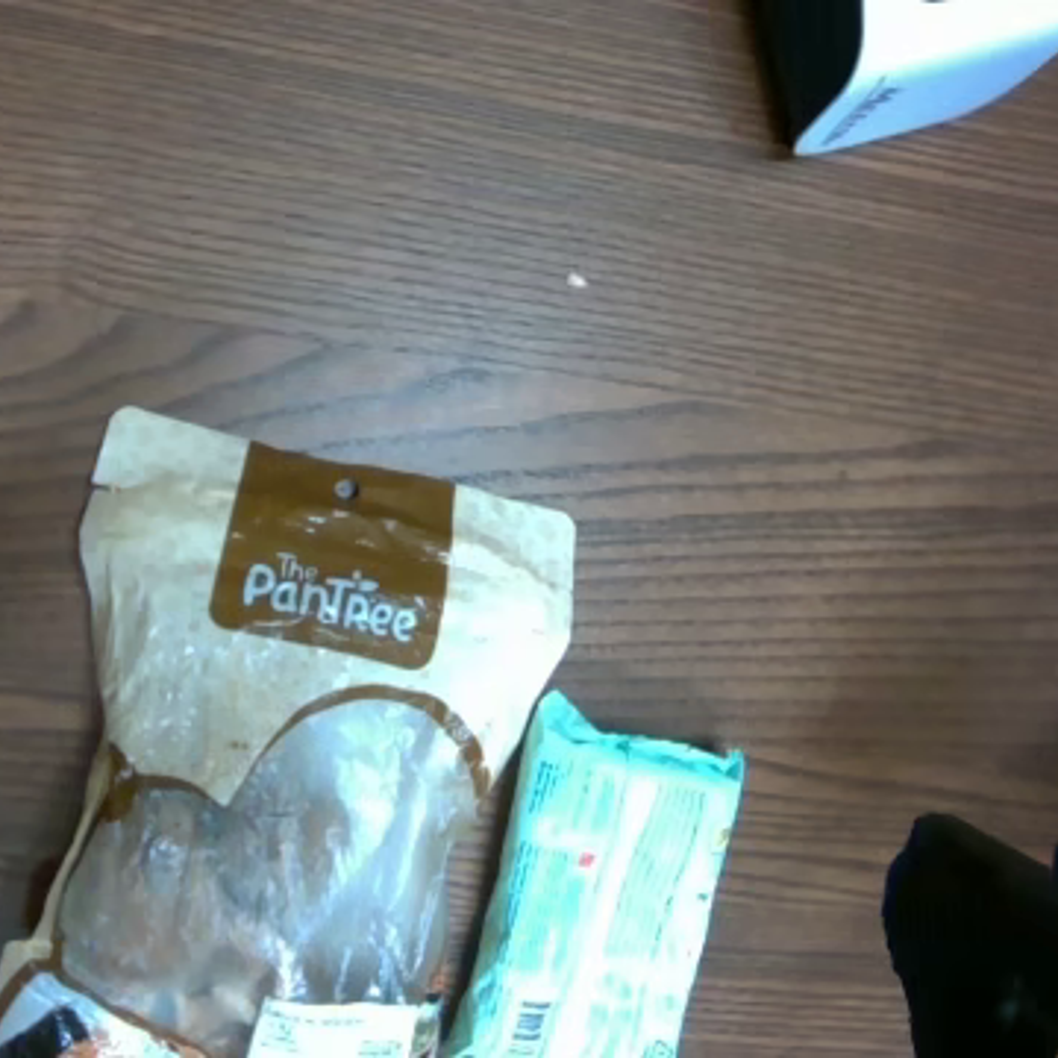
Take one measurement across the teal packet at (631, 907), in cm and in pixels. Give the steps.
Real size ≈ 7.2 cm
Endpoints: (501, 873), (706, 927)
Size in pixels = √((706 − 501)² + (927 − 873)²) = 212 px
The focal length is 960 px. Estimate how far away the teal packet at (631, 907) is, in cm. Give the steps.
Distance = focal length × real size ÷ size in pixels = 960 × 7.2 ÷ 212 = 32.6 cm
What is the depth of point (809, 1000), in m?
0.347
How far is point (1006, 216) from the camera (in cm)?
35.7
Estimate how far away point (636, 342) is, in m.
0.332
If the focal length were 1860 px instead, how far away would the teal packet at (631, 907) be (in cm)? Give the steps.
Distance = focal length × real size ÷ size in pixels = 1860 × 7.2 ÷ 212 = 63.2 cm
